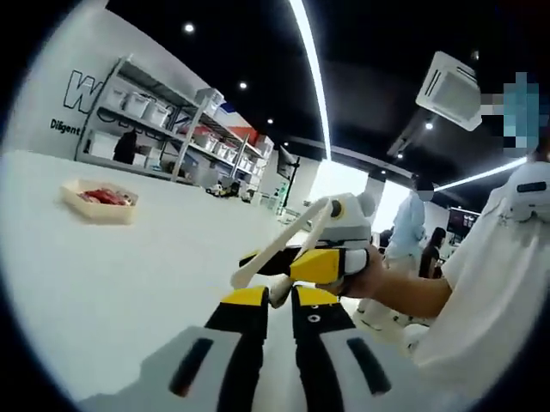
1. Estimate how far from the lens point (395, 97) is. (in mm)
I'd say 2079 millimetres.
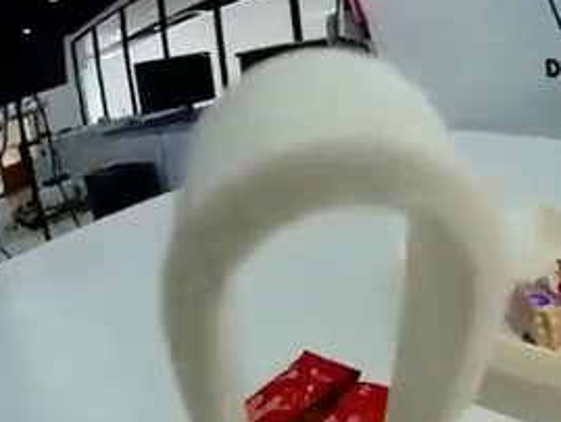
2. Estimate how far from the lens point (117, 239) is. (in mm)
I'd say 466 millimetres.
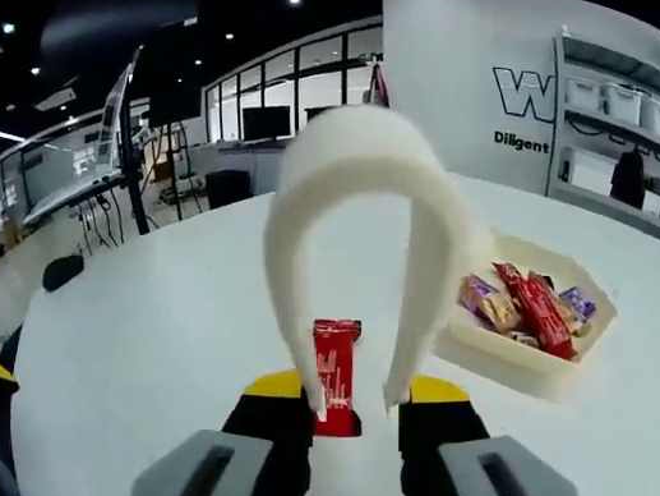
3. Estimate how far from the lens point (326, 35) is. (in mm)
I'd say 2920 millimetres.
